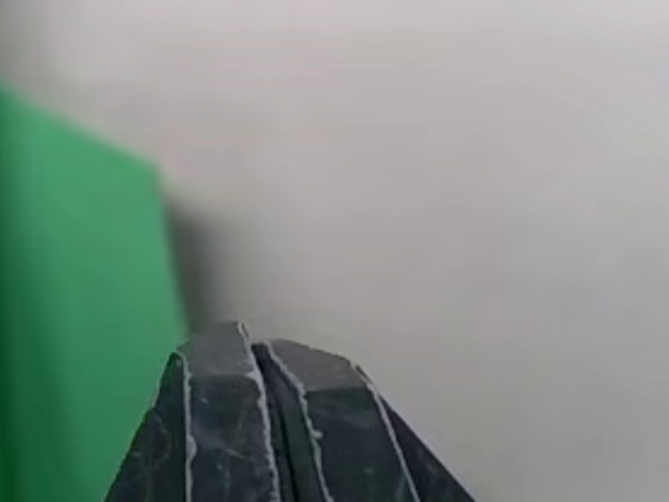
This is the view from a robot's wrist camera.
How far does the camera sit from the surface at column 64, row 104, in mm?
145 mm
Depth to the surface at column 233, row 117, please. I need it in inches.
5.8 in
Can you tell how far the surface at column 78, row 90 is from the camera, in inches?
5.7 in
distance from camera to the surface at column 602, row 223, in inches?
5.9 in
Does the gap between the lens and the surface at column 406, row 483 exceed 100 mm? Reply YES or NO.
NO
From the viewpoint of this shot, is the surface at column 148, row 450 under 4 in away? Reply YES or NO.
YES
